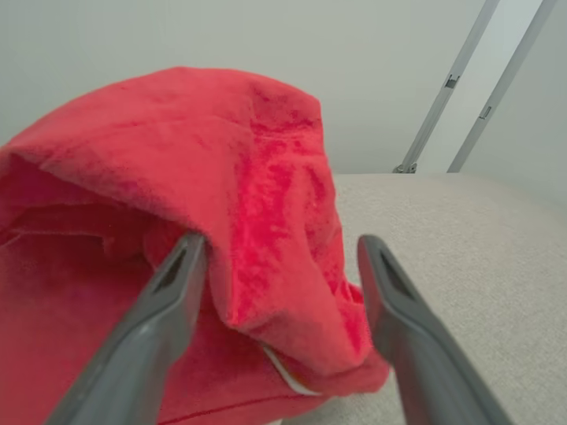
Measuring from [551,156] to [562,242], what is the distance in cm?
39.5

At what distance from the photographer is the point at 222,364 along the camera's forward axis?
0.154 meters

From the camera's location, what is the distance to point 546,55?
0.841 meters

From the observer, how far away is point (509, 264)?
432 millimetres

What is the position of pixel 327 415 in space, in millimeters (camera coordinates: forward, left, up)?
(195, -23, -105)

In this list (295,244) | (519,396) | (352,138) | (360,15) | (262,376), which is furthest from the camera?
(352,138)

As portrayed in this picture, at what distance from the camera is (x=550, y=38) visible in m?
0.821

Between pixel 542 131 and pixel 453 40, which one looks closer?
pixel 542 131

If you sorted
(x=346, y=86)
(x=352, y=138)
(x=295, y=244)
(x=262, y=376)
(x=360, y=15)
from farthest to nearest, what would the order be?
(x=352, y=138) > (x=346, y=86) > (x=360, y=15) > (x=262, y=376) > (x=295, y=244)

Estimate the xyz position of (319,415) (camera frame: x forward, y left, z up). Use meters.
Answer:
(0.194, -0.018, -0.105)

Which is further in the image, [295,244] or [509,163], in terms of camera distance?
[509,163]

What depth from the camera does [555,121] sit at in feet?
2.804

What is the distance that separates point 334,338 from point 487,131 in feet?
3.474

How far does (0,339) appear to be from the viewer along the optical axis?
0.469 ft

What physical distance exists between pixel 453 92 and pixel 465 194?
2.084 feet

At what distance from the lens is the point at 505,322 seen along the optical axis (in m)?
0.326

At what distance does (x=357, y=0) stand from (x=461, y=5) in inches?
14.64

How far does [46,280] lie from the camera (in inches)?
5.92

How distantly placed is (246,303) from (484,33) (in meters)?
1.175

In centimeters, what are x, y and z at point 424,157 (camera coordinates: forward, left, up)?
(123.7, -45.0, 17.5)

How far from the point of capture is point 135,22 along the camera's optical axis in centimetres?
54.5

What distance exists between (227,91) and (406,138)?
1.099m

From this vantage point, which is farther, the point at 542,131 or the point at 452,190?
the point at 542,131
